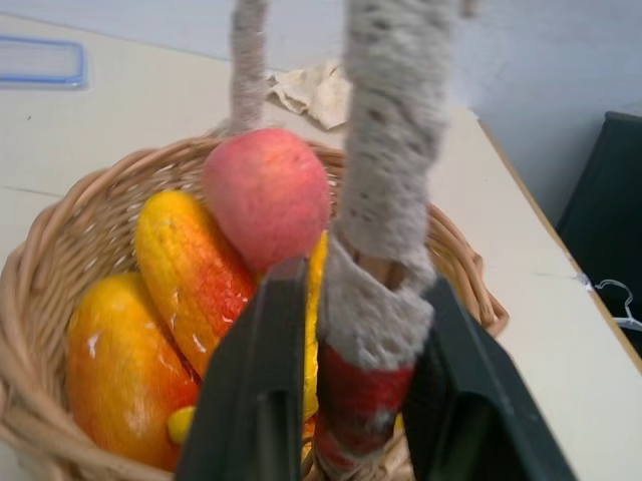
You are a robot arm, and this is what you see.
1. Determine whether point (569, 300) or point (344, 437) is closer to the camera.
point (344, 437)
2. Distance of point (478, 330) from the lens in mm? No need to be exact.
66mm
3. is point (340, 213) nearer to camera compared to point (543, 286)
yes
4. Is point (186, 181) nearer than 150mm to the camera or not?
no
5. Straight-line distance, point (344, 437) to point (543, 286) in mm? No need to be exact.
344mm
6. how far apart point (180, 398) and point (569, 300)
In mm, please. No need to be exact.
334mm
7. Point (180, 398) — depth in mm? No need to be exact.
162mm
